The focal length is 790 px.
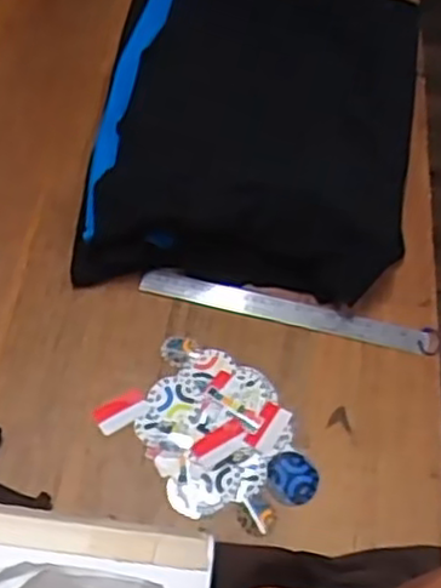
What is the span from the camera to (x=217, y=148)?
90.7 cm

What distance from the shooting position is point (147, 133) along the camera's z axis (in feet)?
3.06

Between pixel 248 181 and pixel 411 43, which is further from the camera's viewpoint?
pixel 411 43

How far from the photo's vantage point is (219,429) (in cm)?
80.9

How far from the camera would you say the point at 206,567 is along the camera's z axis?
0.57m

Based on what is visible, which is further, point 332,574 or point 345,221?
point 345,221

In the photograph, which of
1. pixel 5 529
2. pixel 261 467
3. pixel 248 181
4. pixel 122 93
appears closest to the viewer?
pixel 5 529

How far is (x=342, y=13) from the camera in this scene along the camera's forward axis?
1.13 metres

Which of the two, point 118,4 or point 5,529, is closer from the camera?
point 5,529

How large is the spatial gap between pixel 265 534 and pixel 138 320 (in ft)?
0.89

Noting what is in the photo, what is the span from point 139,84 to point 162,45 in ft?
0.19

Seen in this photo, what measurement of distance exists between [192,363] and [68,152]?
0.34 m

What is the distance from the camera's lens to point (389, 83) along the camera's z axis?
1.09 metres

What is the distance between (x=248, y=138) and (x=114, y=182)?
161mm

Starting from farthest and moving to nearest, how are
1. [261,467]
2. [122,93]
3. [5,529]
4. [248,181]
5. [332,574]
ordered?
[122,93] → [248,181] → [261,467] → [332,574] → [5,529]

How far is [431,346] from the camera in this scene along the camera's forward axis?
0.88m

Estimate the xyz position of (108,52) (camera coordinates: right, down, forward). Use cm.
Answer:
(-15.1, -32.4, 109.4)

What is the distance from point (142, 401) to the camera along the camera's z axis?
0.82 meters

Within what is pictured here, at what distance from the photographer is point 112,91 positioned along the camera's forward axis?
105.9 cm

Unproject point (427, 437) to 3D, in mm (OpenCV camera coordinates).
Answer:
(213, 147, 806)

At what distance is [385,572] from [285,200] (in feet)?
1.36

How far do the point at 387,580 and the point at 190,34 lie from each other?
671mm

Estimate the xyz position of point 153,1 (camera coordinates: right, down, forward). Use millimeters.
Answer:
(-93, -405, 1135)
